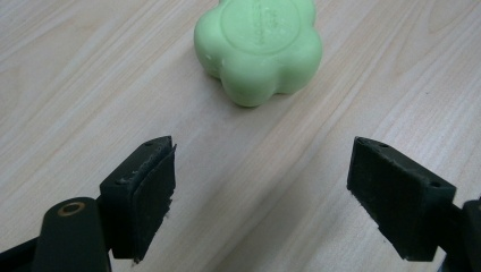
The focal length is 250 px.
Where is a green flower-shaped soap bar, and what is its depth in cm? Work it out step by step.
Location: (258, 40)
Endpoints: (196, 53), (321, 53)
Span in the image = 321 - 196 = 125 px
Physical span ≈ 6.1 cm
Distance = focal length × physical span / span in the image = 250 × 6.1 / 125 = 12.2 cm
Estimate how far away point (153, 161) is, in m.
0.078
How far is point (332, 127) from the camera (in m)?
0.139
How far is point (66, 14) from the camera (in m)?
0.165
